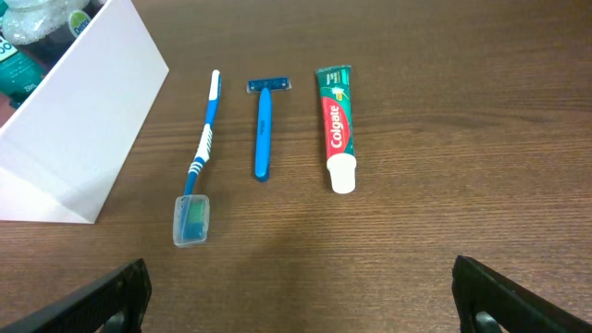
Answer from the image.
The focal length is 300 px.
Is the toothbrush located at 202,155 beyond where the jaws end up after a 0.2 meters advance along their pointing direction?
No.
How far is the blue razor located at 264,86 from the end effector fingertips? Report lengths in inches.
9.3
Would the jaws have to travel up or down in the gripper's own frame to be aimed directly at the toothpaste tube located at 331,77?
up
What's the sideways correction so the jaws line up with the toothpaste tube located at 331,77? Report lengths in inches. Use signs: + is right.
+1.4
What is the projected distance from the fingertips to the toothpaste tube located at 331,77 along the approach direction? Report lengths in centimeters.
22.0
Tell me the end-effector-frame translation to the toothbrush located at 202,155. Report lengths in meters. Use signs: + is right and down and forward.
-0.077, +0.025, +0.157
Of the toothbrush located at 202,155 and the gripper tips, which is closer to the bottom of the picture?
The gripper tips.
